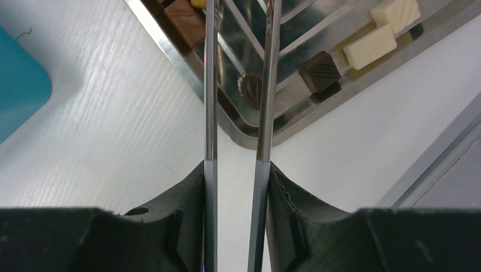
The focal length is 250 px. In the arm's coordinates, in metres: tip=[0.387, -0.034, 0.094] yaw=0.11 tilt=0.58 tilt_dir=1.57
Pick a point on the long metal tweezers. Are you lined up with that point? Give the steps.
Long metal tweezers: at (262, 144)
Spot straight below the gripper: (231, 129)
Gap right in the picture ≈ 0.011 m
Gap up in the picture ≈ 0.022 m, after correcting for the viewing angle (in raw pixels, the point is below the landing spot)
Picture right, in the arm's axes = (cos(yaw), sin(yaw)) = (cos(0.11), sin(0.11)) = (0.994, 0.110)
Picture up, in the arm's axes = (-sin(yaw), cos(yaw)) = (-0.110, 0.994)
Move = gap right × picture right + gap up × picture up = 0.011 × (0.994, 0.110) + 0.022 × (-0.110, 0.994) = (0.009, 0.023) m
New position = tip + move = (0.387, -0.034) + (0.009, 0.023) = (0.396, -0.011) m
Length of the move = √(0.009² + 0.023²) = 0.025 m
Lined up (within 0.02 m)? 0.025 ≥ 0.02, so no
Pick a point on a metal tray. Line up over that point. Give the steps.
Metal tray: at (323, 24)
Spot straight below the gripper: (231, 129)
Gap right in the picture ≈ 0.077 m
Gap up in the picture ≈ 0.089 m
Picture right, in the arm's axes = (cos(yaw), sin(yaw)) = (cos(0.11), sin(0.11)) = (0.994, 0.110)
Picture up, in the arm's axes = (-sin(yaw), cos(yaw)) = (-0.110, 0.994)
Move = gap right × picture right + gap up × picture up = 0.077 × (0.994, 0.110) + 0.089 × (-0.110, 0.994) = (0.067, 0.097) m
New position = tip + move = (0.387, -0.034) + (0.067, 0.097) = (0.454, 0.063) m
Length of the move = √(0.067² + 0.097²) = 0.118 m
Already lined up (within 0.02 m)? 0.118 ≥ 0.02, so no
